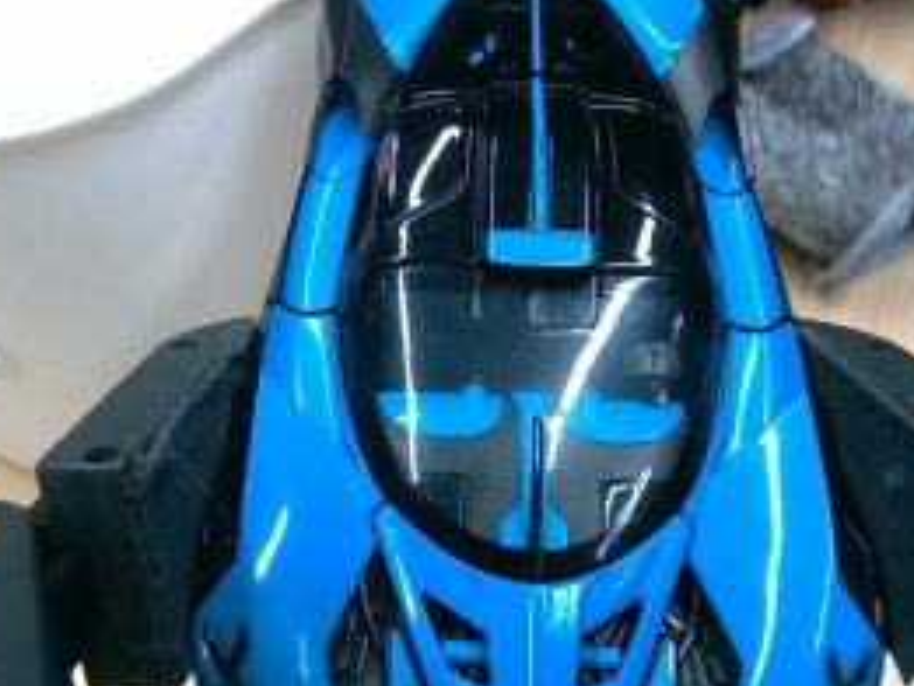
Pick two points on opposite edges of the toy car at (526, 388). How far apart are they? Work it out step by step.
True span ≈ 5.9 cm
Edge pixels: (257, 388), (803, 388)
Apparent span = 803 − 257 = 546 px
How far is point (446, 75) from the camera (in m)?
0.090
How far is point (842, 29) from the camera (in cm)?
40.6
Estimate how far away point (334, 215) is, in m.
0.088
